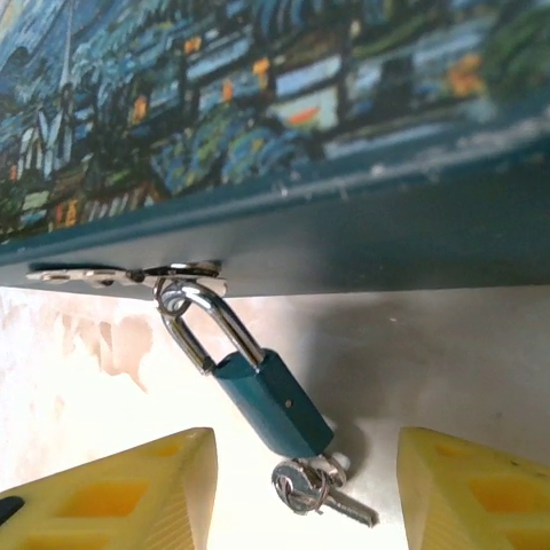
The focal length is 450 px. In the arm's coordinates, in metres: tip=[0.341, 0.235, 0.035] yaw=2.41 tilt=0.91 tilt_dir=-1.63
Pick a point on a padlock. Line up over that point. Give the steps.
Padlock: pixel (254, 377)
Spot straight below the gripper: (334, 444)
Error right in the picture ≈ -0.006 m
Error up in the picture ≈ 0.015 m
Picture right, in the arm's axes = (cos(yaw), sin(yaw)) = (cos(2.41), sin(2.41)) = (-0.744, 0.668)
Picture up, in the arm's axes = (-sin(yaw), cos(yaw)) = (-0.668, -0.744)
Move = error right × picture right + error up × picture up = -0.006 × (-0.744, 0.668) + 0.015 × (-0.668, -0.744) = (-0.006, -0.015) m
Goal = tip + move = (0.341, 0.235) + (-0.006, -0.015) = (0.335, 0.220) m
Distance to move = √((-0.006)² + (-0.015)²) = 0.016 m
Lined up before moving (within 0.02 m)? 0.016 < 0.02, so yes
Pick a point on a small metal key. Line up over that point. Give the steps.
Small metal key: pixel (303, 487)
Spot straight below the gripper: (334, 444)
Error right in the picture ≈ -0.015 m
Error up in the picture ≈ -0.012 m
Picture right, in the arm's axes = (cos(yaw), sin(yaw)) = (cos(2.41), sin(2.41)) = (-0.744, 0.668)
Picture up, in the arm's axes = (-sin(yaw), cos(yaw)) = (-0.668, -0.744)
Move = error right × picture right + error up × picture up = -0.015 × (-0.744, 0.668) + (-0.012) × (-0.668, -0.744) = (0.019, -0.001) m
Goal = tip + move = (0.341, 0.235) + (0.019, -0.001) = (0.360, 0.234) m
Distance to move = √(0.019² + (-0.001)²) = 0.019 m
Lined up before moving (within 0.02 m)? 0.019 < 0.02, so yes
